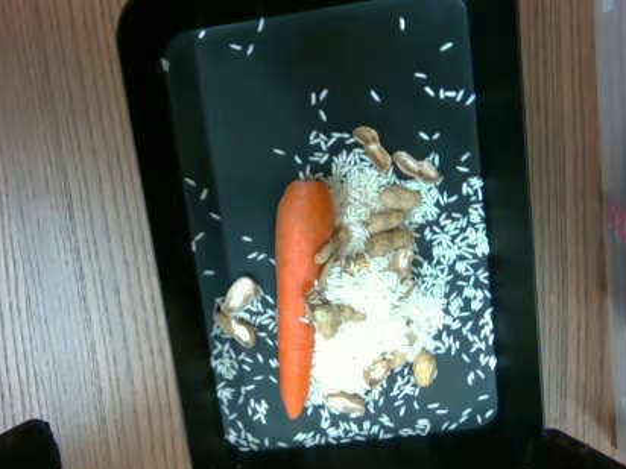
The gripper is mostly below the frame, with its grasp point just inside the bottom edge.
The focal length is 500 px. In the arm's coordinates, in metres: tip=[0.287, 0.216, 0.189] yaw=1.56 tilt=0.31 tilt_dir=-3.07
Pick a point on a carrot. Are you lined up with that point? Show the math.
Carrot: at (301, 296)
Going straight down, the gripper lands at: (300, 293)
Offset right in the image ≈ 0.001 m
Offset up in the image ≈ -0.002 m
Image right, in the arm's axes = (cos(yaw), sin(yaw)) = (cos(1.56), sin(1.56)) = (0.011, 1.000)
Image up, in the arm's axes = (-sin(yaw), cos(yaw)) = (-1.000, 0.011)
Move = offset right × image right + offset up × image up = 0.001 × (0.011, 1.000) + (-0.002) × (-1.000, 0.011) = (0.002, 0.001) m
Goal = tip + move = (0.287, 0.216) + (0.002, 0.001) = (0.289, 0.217) m
Distance to move = √(0.002² + 0.001²) = 0.002 m
Lined up (within 0.02 m)? 0.002 < 0.02, so yes
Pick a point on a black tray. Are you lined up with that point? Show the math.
Black tray: at (167, 228)
Going straight down, the gripper lands at: (300, 293)
Offset right in the image ≈ -0.076 m
Offset up in the image ≈ 0.033 m
Image right, in the arm's axes = (cos(yaw), sin(yaw)) = (cos(1.56), sin(1.56)) = (0.011, 1.000)
Image up, in the arm's axes = (-sin(yaw), cos(yaw)) = (-1.000, 0.011)
Move = offset right × image right + offset up × image up = -0.076 × (0.011, 1.000) + 0.033 × (-1.000, 0.011) = (-0.034, -0.076) m
Goal = tip + move = (0.287, 0.216) + (-0.034, -0.076) = (0.253, 0.140) m
Distance to move = √((-0.034)² + (-0.076)²) = 0.083 m
Lined up (within 0.02 m)? 0.083 ≥ 0.02, so no
